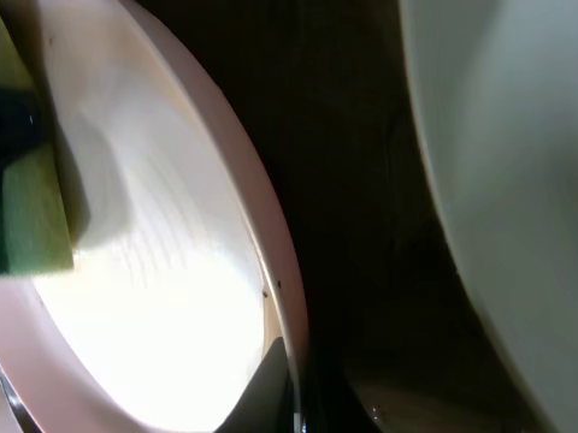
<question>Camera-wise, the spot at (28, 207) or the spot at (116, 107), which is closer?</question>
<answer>spot at (116, 107)</answer>
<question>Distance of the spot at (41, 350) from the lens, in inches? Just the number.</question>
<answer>6.9</answer>
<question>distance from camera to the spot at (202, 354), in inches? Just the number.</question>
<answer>4.7</answer>
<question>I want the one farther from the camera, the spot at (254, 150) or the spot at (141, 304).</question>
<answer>spot at (141, 304)</answer>
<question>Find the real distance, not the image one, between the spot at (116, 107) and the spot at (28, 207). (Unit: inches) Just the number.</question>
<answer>2.2</answer>
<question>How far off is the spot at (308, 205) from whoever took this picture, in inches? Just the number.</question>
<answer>3.5</answer>
